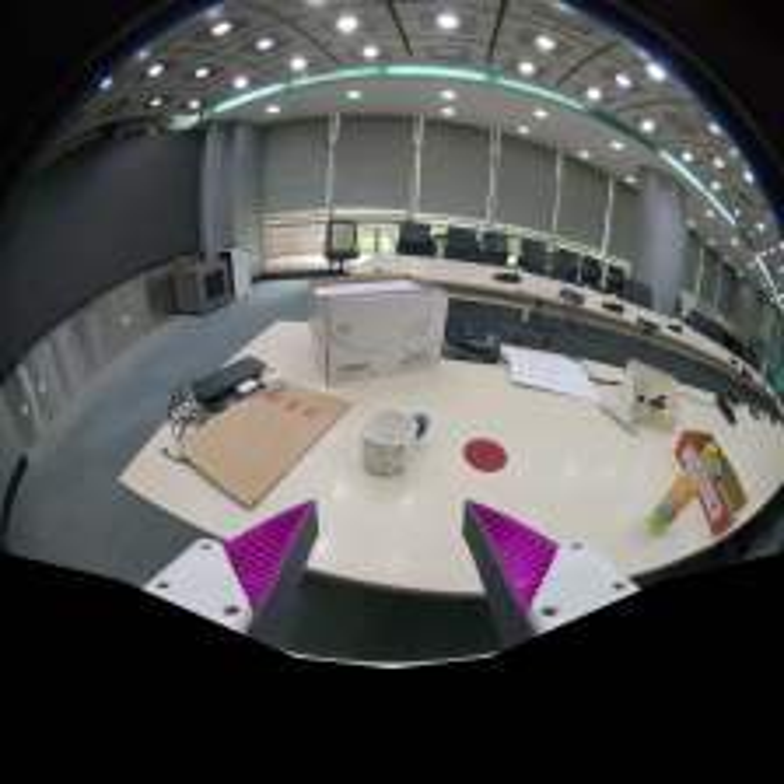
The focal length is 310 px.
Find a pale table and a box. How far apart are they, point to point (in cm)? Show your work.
Pale table: pixel (526, 491), depth ~ 49.9 cm
Box: pixel (376, 334), depth ~ 72.0 cm
Difference in the image plane ~ 42.6 cm
Depth difference = 72.0 - 49.9 = 22.1 cm
Straight-line distance = sqrt(difference in the image plane**2 + depth difference**2) = sqrt(42.6**2 + 22.1**2) = 48.0 cm
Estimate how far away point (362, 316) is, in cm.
68.0
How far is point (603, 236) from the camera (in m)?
4.663
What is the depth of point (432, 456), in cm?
57.2
